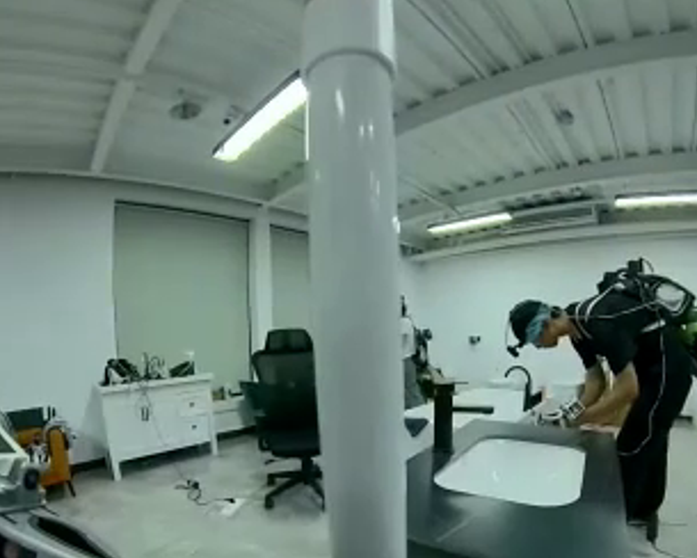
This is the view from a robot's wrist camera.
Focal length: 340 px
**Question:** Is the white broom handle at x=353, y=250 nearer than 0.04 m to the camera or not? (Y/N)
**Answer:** N.

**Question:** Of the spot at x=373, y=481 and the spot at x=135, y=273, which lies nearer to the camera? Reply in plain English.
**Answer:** The spot at x=373, y=481 sits closer.

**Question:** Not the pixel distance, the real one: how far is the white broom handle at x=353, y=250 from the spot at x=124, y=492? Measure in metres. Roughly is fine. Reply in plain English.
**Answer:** Looks like 2.9 m.

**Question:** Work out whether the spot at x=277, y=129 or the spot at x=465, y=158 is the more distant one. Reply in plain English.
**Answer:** The spot at x=465, y=158 is deeper.

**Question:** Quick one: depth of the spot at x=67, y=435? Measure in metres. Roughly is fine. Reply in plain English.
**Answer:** Somewhere near 2.0 m.

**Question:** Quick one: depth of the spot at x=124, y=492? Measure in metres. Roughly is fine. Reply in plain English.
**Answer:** About 2.0 m.

